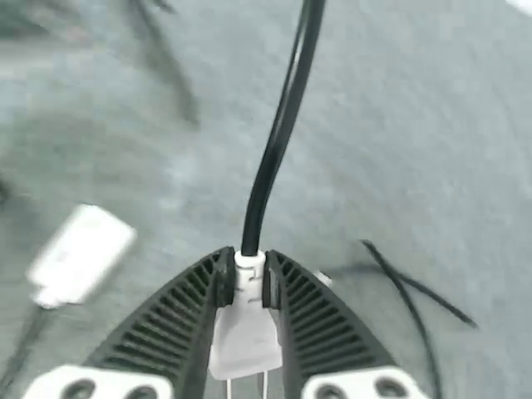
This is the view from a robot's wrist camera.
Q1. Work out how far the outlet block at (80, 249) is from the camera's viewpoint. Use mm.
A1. about 223 millimetres

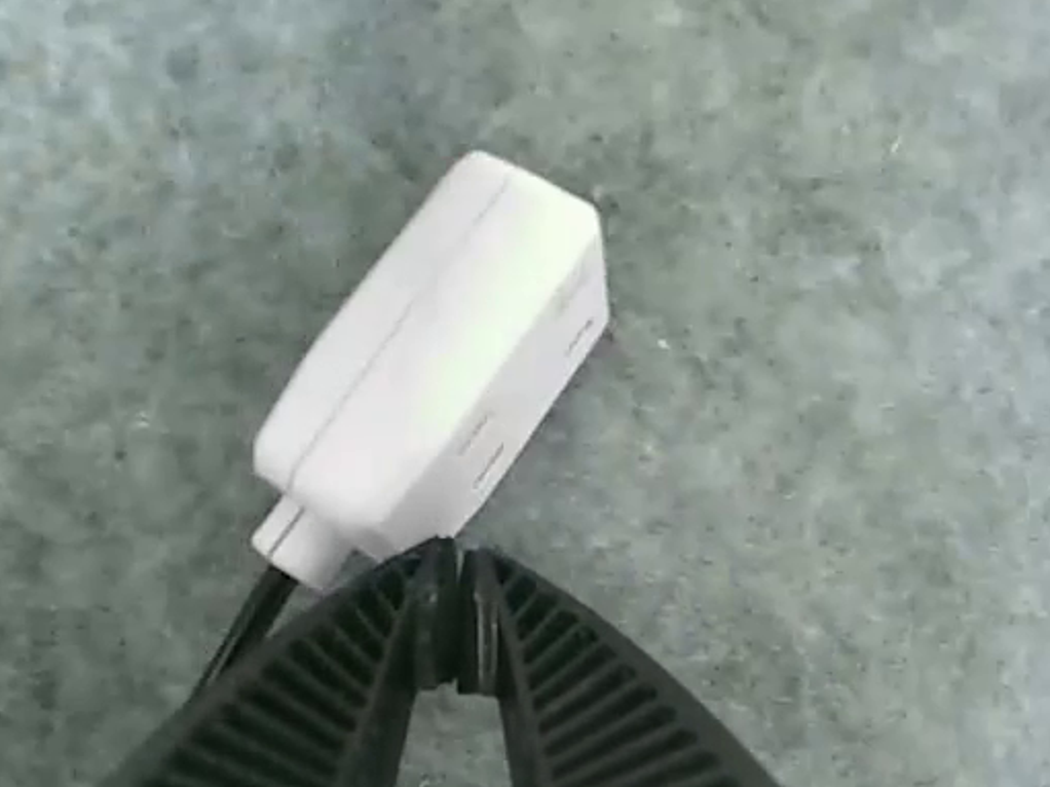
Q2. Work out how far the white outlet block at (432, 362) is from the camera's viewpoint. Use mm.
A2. about 121 millimetres

